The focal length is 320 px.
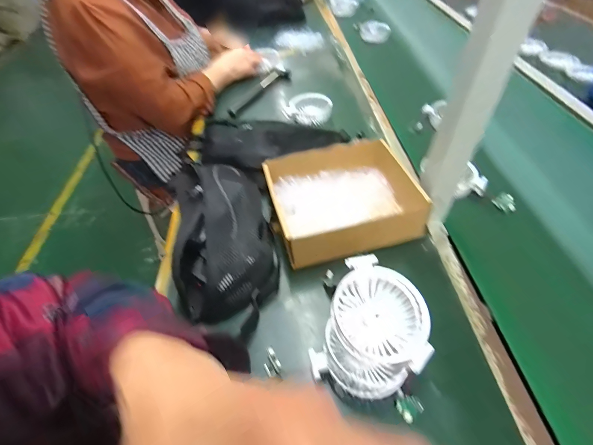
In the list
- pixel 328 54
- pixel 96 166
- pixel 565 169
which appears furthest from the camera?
pixel 96 166

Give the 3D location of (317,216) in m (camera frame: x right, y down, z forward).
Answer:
(0.034, -0.010, 0.517)

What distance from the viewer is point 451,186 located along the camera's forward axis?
1.428ft

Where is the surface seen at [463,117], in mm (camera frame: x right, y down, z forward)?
(188, -119, 359)

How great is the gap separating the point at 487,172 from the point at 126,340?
0.834 metres

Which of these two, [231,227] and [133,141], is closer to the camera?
[231,227]

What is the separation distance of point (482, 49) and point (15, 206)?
239.4cm

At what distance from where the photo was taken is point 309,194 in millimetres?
529

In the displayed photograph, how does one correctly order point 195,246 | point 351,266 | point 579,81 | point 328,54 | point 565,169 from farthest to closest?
1. point 328,54
2. point 579,81
3. point 565,169
4. point 195,246
5. point 351,266

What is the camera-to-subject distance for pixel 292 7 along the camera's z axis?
1061 millimetres

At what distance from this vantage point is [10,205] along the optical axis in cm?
186.5

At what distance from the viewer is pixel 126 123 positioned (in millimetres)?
758

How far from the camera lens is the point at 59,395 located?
0.226 m

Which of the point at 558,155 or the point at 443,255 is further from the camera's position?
the point at 558,155

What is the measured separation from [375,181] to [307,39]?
27.62 inches

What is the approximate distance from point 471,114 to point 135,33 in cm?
69.9

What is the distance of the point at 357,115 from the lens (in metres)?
0.699

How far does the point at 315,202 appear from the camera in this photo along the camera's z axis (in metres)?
0.525

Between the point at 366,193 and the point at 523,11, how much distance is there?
29.4cm

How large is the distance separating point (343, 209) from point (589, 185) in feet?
1.782

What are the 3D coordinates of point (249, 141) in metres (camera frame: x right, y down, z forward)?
(-0.087, -0.148, 0.585)

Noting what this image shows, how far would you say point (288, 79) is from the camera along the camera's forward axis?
33.25 inches

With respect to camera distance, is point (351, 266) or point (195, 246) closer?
point (351, 266)
